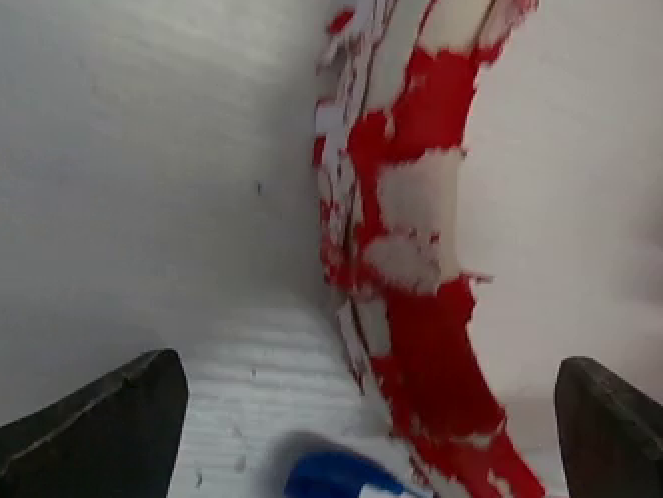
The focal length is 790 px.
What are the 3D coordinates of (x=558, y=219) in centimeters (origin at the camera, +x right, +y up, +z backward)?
(5.3, 0.7, -17.9)

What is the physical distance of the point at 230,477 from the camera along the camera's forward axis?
0.170m

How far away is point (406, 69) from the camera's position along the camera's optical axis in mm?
122

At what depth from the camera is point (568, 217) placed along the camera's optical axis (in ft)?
0.591

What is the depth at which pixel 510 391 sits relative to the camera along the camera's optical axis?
190mm

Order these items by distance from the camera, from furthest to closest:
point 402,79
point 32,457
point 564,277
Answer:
point 564,277, point 402,79, point 32,457

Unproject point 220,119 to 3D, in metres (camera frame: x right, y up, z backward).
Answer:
(-0.020, 0.024, -0.148)

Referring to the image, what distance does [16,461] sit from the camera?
94mm

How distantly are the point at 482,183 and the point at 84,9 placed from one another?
0.085m

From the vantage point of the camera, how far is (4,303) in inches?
5.69

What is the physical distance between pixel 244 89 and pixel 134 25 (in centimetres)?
2.2

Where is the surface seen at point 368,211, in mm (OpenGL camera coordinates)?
(6, 6, -131)

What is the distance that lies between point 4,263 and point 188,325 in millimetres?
35

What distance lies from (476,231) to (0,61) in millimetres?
98

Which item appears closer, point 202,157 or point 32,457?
point 32,457

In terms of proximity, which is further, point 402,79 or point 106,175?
point 106,175

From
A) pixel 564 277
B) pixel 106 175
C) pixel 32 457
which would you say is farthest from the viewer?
pixel 564 277

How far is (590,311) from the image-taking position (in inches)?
7.51

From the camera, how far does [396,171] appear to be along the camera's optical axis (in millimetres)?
126

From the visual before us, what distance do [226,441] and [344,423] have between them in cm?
2.7

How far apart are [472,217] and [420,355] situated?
0.047 m

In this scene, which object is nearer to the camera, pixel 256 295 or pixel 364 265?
pixel 364 265

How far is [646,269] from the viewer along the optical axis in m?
0.193
